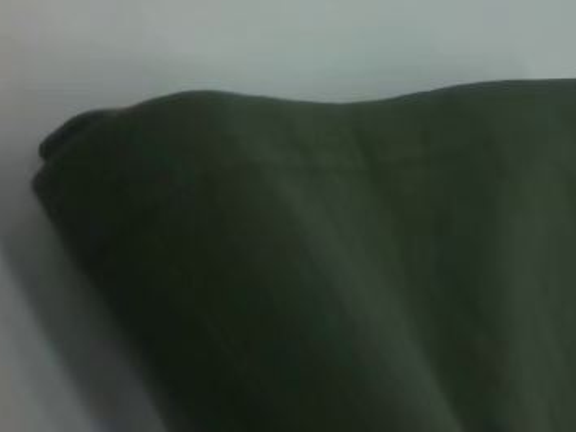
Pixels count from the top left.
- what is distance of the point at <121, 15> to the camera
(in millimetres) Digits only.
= 243
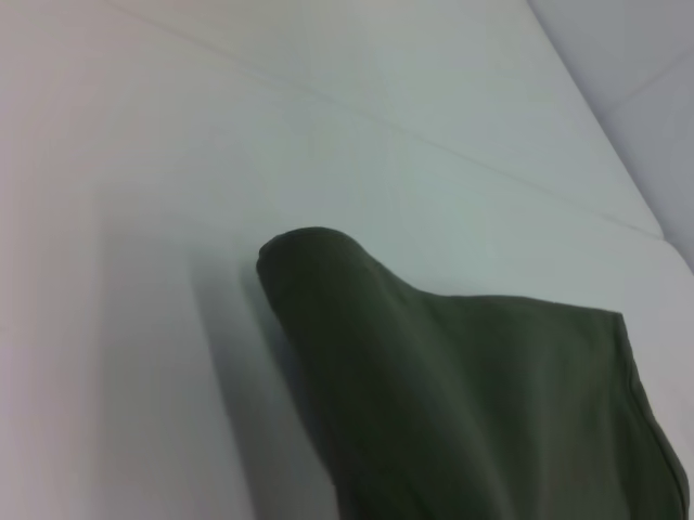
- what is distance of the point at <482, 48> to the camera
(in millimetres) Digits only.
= 699
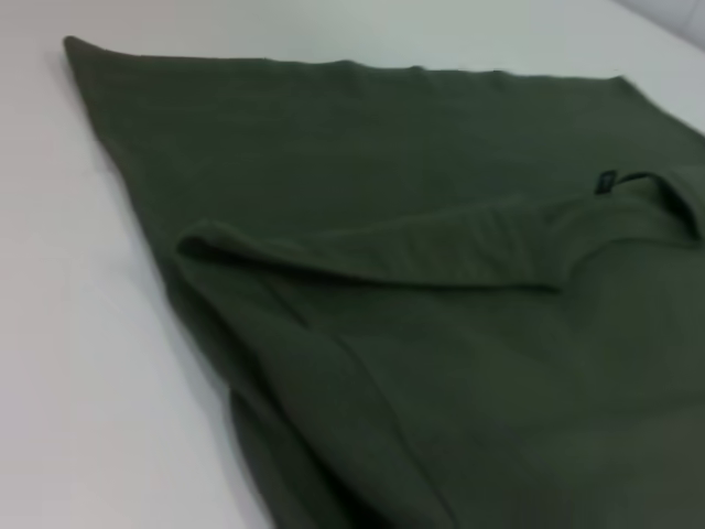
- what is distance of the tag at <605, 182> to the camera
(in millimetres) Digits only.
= 452
